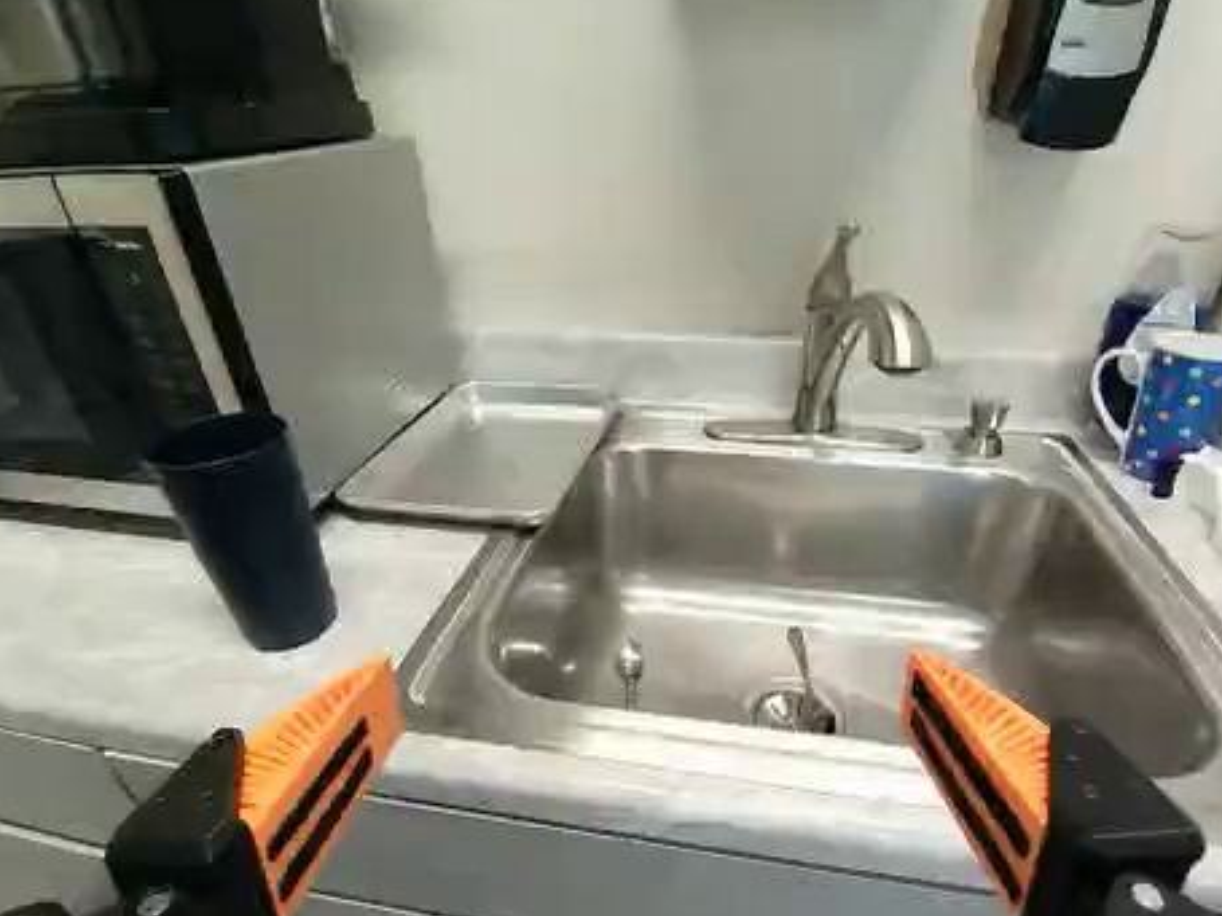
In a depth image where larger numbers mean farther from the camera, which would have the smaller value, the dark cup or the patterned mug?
the dark cup
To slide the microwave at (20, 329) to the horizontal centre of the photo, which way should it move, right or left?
right
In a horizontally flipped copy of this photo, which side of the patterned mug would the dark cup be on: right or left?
right
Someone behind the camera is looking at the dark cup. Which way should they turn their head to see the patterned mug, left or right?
right
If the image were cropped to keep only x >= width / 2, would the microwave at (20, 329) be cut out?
yes
